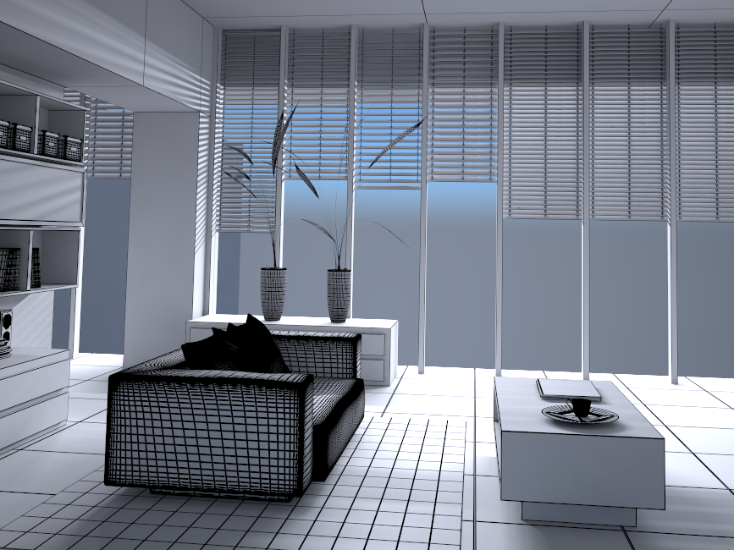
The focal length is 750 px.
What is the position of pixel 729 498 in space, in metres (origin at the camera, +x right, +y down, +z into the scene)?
(1.67, 1.02, 3.54)

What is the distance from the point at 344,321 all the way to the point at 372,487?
8.92 feet

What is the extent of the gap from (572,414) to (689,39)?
4250 millimetres

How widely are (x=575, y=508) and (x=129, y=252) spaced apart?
4596 millimetres

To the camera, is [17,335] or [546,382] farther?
[17,335]

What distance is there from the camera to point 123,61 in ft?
16.4

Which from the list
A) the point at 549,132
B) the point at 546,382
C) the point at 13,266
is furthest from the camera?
the point at 549,132

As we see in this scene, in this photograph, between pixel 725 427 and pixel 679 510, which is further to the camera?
pixel 725 427

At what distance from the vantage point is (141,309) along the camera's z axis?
6.57m

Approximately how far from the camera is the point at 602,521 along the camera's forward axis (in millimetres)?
3215

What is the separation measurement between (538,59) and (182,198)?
333 centimetres

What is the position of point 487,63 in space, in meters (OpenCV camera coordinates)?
(1.07, -1.87, 6.43)

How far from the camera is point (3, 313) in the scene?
462 cm

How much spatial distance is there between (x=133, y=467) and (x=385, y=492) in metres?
1.12

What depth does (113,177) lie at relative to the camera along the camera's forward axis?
6.99 meters

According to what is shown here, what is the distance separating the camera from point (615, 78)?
6291 millimetres

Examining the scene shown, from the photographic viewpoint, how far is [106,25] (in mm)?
4726

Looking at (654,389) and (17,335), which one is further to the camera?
(654,389)

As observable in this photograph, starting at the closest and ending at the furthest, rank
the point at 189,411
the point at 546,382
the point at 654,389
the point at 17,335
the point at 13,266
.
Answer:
the point at 189,411 → the point at 546,382 → the point at 13,266 → the point at 17,335 → the point at 654,389

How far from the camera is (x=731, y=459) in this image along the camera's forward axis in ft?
13.6

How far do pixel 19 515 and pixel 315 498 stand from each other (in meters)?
1.22

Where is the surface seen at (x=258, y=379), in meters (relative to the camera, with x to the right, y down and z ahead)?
(-0.46, 0.44, 3.31)

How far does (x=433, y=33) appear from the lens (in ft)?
21.2
